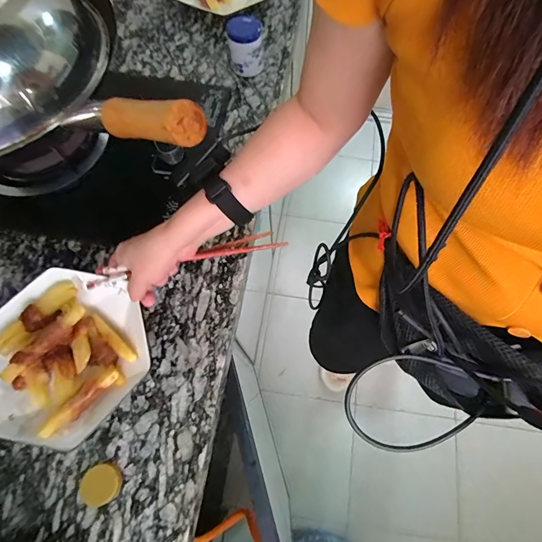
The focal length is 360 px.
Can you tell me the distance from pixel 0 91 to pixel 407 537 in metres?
1.398

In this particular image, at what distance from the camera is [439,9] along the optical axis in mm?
153

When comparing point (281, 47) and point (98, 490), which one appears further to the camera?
point (281, 47)

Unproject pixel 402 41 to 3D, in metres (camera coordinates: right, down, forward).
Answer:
(0.070, -0.121, 0.179)

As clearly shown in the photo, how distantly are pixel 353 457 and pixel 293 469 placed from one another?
207 millimetres

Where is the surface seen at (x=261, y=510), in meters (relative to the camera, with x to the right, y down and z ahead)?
(-0.009, 0.289, 0.455)

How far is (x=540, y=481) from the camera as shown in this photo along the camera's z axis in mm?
1143

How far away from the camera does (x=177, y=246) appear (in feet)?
1.323

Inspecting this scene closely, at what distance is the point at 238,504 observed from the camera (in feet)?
3.263

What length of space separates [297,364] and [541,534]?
90.0cm

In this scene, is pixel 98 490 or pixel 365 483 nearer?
pixel 98 490

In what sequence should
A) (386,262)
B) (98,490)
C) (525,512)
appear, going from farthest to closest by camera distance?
(525,512), (98,490), (386,262)

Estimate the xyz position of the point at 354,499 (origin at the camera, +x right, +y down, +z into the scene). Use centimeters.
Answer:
(26.1, 69.8, 112.4)

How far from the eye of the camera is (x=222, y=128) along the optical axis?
0.604 m

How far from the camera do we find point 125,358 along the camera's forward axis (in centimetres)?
44.8

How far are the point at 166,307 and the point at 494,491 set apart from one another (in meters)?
1.281

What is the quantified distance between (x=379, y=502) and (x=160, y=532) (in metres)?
0.957

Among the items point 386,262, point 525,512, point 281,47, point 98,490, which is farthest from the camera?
point 525,512

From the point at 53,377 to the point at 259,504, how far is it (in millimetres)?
288

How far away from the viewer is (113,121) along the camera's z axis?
315 mm

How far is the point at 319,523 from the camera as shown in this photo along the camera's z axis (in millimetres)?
1065

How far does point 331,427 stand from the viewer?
119.7 cm

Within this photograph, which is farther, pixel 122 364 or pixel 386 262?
pixel 122 364
